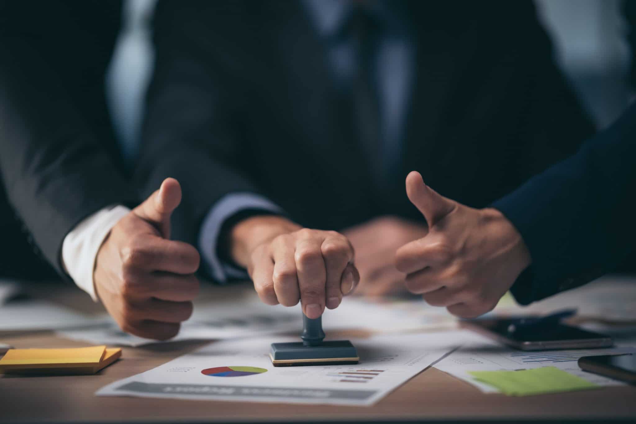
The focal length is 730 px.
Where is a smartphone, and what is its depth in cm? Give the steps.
Pixel: (537, 335)
Opposite edges: (461, 325), (612, 342)
Span in the image = sqrt((612 - 461)^2 + (342 - 325)^2) = 152 px
True span: about 12.8 cm
Depth = focal length * true span / span in the image = 730 * 12.8 / 152 = 61.5 cm
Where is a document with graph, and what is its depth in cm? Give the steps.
Pixel: (289, 382)
Opposite edges: (98, 392), (470, 336)
Span in the image = sqrt((470 - 98)^2 + (392 - 336)^2) = 376 px
True span: about 27.6 cm
Depth = focal length * true span / span in the image = 730 * 27.6 / 376 = 53.6 cm
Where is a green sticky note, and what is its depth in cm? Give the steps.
Pixel: (533, 381)
Opposite edges: (469, 373), (597, 386)
Span in the image = sqrt((597 - 469)^2 + (386 - 373)^2) = 129 px
True span: about 9.1 cm
Depth = focal length * true span / span in the image = 730 * 9.1 / 129 = 51.5 cm
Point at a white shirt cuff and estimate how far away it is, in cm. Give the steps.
Pixel: (88, 246)
Opposite edges: (73, 280), (106, 208)
Span in the image = sqrt((106 - 73)^2 + (280 - 208)^2) = 79 px
True span: about 7.3 cm
Depth = focal length * true span / span in the image = 730 * 7.3 / 79 = 67.5 cm
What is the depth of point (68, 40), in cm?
93.2
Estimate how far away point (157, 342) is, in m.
0.654
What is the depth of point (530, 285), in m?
0.644
